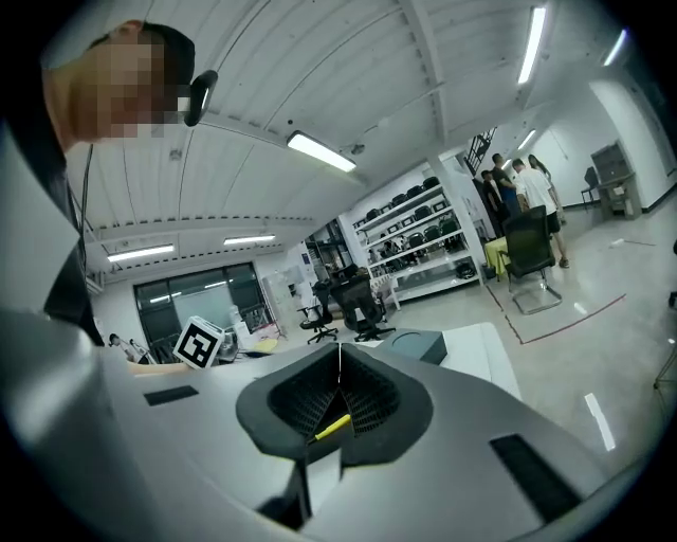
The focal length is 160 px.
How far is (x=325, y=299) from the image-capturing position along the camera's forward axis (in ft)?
9.879

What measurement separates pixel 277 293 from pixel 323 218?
2602 mm

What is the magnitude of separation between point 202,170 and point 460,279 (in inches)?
169.51

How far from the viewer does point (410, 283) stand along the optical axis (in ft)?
12.858

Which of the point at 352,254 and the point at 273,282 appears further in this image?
the point at 352,254

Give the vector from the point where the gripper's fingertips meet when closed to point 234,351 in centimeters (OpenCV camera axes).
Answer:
(-17.5, 9.6, 11.8)

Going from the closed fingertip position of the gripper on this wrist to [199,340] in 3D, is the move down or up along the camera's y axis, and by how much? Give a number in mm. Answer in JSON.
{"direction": "down", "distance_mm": 61}

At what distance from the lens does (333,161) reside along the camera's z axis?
197.3 cm

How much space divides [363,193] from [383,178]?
0.589m

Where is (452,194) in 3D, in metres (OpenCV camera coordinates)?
(2.090, -1.328, 2.508)

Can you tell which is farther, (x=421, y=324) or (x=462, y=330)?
(x=421, y=324)

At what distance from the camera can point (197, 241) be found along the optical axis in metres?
2.958

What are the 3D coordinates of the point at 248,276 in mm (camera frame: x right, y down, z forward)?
(-2954, 377, 4676)

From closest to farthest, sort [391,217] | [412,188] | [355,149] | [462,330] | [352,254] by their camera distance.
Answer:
1. [462,330]
2. [355,149]
3. [412,188]
4. [391,217]
5. [352,254]

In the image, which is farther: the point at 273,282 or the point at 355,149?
the point at 273,282

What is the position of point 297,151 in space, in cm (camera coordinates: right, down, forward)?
(-55.2, -145.0, 176.8)

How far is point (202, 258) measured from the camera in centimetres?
370.5

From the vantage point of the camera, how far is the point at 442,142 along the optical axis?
2432mm

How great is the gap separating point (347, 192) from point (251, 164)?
2.451 m

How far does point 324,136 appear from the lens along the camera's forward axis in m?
1.871

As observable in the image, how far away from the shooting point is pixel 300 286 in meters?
5.193

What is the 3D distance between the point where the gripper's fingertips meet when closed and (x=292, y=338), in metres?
4.067

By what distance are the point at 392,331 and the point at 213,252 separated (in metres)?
4.880

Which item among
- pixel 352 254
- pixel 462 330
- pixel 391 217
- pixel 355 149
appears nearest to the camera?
pixel 462 330

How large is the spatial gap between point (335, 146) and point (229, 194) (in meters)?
1.877

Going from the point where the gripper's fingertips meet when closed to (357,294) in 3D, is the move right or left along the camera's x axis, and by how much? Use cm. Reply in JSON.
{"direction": "right", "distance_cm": 20.2}

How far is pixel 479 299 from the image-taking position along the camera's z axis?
6.116ft
